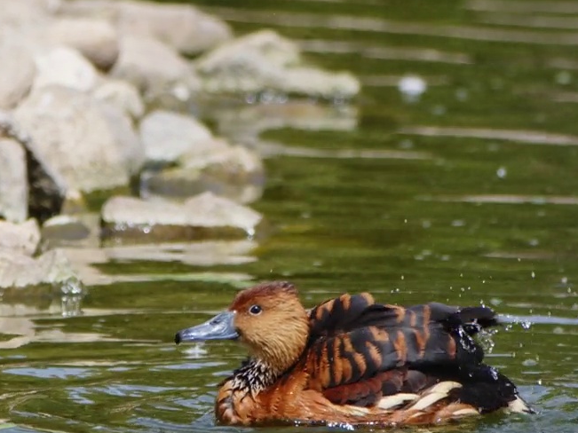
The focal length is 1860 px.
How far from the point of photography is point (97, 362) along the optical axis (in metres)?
9.06

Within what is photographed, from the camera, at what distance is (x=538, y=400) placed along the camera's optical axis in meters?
8.45

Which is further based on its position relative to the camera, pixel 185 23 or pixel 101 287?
pixel 185 23

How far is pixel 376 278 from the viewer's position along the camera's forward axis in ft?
36.4

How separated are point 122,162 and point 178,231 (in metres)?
1.88

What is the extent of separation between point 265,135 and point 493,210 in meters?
3.77

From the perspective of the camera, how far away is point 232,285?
432 inches

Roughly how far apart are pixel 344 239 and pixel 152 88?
236 inches

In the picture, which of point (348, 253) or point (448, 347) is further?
point (348, 253)

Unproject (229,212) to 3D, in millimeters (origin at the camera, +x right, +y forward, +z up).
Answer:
(-407, 12748, 27)

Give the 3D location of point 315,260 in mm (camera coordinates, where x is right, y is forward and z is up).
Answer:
(168, 11751, -277)

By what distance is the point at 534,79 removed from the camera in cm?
1868

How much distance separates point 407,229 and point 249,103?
5.99 m

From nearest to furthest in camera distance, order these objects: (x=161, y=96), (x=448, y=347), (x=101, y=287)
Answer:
(x=448, y=347)
(x=101, y=287)
(x=161, y=96)

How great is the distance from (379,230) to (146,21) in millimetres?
7785

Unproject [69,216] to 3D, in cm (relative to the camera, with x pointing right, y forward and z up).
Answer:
(-156, 1323, 0)

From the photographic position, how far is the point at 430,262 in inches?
454

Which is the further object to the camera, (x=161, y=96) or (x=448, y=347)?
(x=161, y=96)

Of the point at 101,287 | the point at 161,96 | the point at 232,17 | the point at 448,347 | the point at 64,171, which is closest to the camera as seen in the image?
the point at 448,347

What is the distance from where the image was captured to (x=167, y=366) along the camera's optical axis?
913 centimetres

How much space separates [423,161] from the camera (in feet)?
49.8

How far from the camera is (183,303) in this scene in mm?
10515

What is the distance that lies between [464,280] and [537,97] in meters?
7.14
